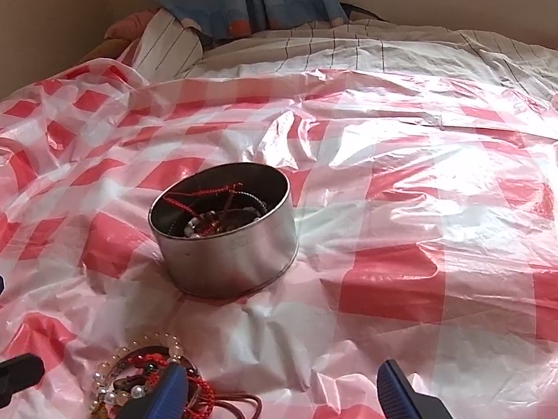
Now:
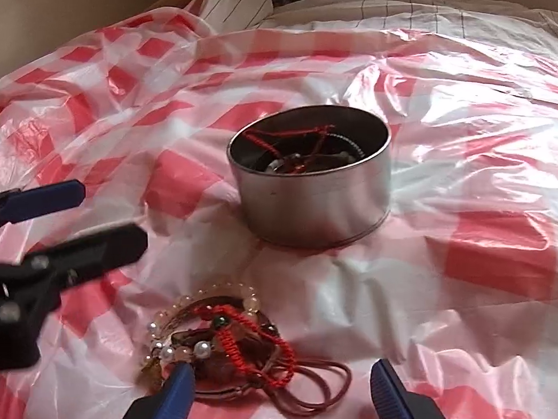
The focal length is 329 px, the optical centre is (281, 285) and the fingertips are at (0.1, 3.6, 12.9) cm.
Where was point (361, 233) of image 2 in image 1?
[269, 280]
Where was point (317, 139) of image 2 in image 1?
[227, 197]
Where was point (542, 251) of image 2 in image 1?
[431, 279]
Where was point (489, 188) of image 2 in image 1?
[387, 224]
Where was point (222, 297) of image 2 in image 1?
[152, 347]
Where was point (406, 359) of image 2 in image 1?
[308, 387]
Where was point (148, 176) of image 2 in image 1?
[84, 238]
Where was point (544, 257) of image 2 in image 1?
[433, 284]
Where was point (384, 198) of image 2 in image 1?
[289, 245]
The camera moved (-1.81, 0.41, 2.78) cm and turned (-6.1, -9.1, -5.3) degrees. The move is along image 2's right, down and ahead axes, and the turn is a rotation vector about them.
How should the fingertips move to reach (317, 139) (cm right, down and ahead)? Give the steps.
In image 1: (227, 197)
Lens distortion: too large to triangulate
Depth by eye ~ 18.9 cm
Right of the camera ~ 2.2 cm
Down from the camera ~ -9.0 cm
Offset = (right, down, depth) - fingertips = (2.2, -9.0, 18.9) - (0.1, 3.6, 12.9) = (2.1, -12.6, 6.0) cm
Between the fingers? no
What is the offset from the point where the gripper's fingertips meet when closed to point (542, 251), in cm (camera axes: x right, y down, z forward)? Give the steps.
In image 1: (431, 279)
Lens distortion: too large to triangulate
Depth by eye ~ 11.9 cm
Right of the camera ~ 12.4 cm
Down from the camera ~ -1.6 cm
Offset = (right, down, depth) - fingertips = (12.4, -1.6, 11.9) - (0.1, 3.6, 12.9) = (12.3, -5.2, -1.0) cm
Between the fingers? no
